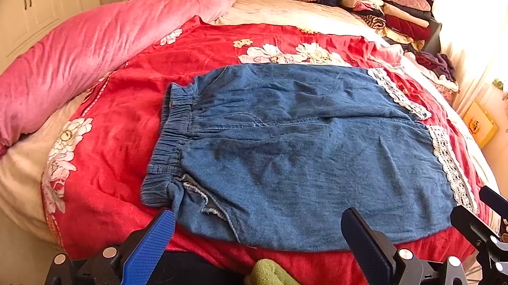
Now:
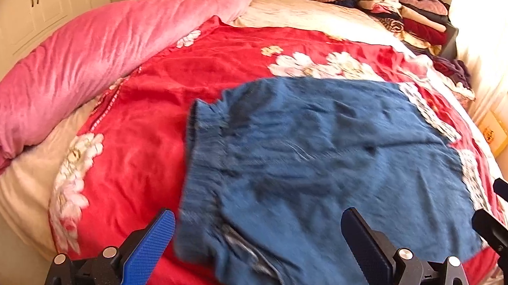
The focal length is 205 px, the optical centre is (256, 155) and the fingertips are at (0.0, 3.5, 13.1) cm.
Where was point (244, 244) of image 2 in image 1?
[198, 189]
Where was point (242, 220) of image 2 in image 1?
[199, 171]
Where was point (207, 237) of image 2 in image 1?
[168, 183]
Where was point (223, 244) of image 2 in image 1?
[180, 188]
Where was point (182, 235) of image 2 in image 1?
[148, 183]
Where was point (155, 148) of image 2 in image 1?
[135, 124]
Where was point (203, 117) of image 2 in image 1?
[176, 97]
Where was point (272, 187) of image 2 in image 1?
[228, 147]
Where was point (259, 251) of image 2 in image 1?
[211, 195]
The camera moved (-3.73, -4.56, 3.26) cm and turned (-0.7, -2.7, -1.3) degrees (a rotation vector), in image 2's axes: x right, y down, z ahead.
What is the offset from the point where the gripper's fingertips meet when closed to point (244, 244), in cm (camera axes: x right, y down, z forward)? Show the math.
Match in image 1: (198, 189)
Lens distortion: too large to triangulate
Depth ~ 16.0 cm
Right of the camera ~ -0.9 cm
Down from the camera ~ 7.5 cm
Offset = (right, down, depth) - fingertips = (-0.9, 7.5, 16.0) - (0.0, 3.5, 13.1) = (-0.9, 4.0, 2.9) cm
Between the fingers? no
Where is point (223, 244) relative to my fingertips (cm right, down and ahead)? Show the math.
Match in image 1: (180, 188)
Lens distortion: small
Corrected for the turn = (180, 188) rotated by (0.7, 2.7, 1.3) degrees = (190, 183)
Disparity in y = 183 - 244 = -61 px
Pixels from centre = 183 - 155 = 28 px
Depth = (focal length * move down - pixels from centre * move ahead) / disparity = (205 * (-4.56) - 28 * 3.26) / (-61) = (-934.8 - 91.28) / (-61) = -1026.08 / (-61) = 16.8 cm
Right of the camera ~ -2.9 cm
Down from the camera ~ 8.0 cm
Offset = (right, down, depth) - fingertips = (-2.9, 8.0, 16.8) - (0.0, 3.5, 13.1) = (-2.9, 4.5, 3.7) cm
Between the fingers? no
